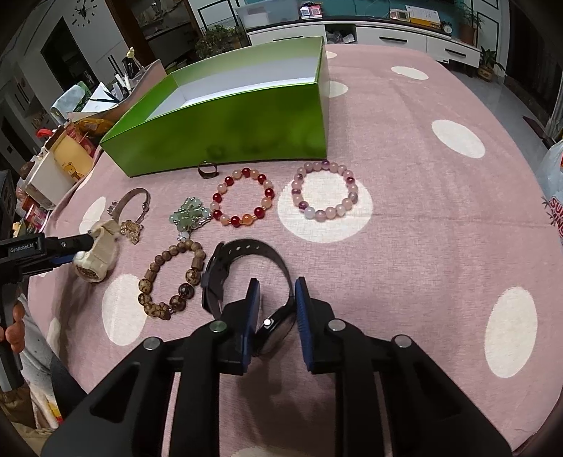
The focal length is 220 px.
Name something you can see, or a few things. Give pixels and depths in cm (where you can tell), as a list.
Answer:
- red bead bracelet (243, 198)
- black watch (244, 278)
- green charm (190, 214): 17.7 cm
- green box (227, 129): 17.1 cm
- wooden bead bracelet (170, 282)
- pale purple bracelet (326, 194)

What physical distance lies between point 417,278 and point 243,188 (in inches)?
6.11

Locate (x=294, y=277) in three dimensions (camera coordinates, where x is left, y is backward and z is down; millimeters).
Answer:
(-9, -138, 32)

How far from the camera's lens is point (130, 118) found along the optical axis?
23.6 centimetres

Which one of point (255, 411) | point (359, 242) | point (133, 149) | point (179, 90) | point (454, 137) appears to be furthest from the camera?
point (179, 90)

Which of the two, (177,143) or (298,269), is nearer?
(298,269)

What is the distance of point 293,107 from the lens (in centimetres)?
14.4

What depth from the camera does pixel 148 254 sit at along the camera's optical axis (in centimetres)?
17.6

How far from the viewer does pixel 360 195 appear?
0.159m

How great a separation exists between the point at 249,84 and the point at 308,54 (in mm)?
113

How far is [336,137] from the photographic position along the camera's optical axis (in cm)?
19.8

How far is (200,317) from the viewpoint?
13.7 centimetres

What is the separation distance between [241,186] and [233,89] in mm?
240

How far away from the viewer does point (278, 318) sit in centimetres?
10.5

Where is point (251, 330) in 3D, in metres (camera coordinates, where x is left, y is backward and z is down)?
(0.012, -0.083, 0.042)

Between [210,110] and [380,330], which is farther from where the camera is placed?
[210,110]

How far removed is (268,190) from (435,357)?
17.1 cm

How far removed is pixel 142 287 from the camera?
151mm
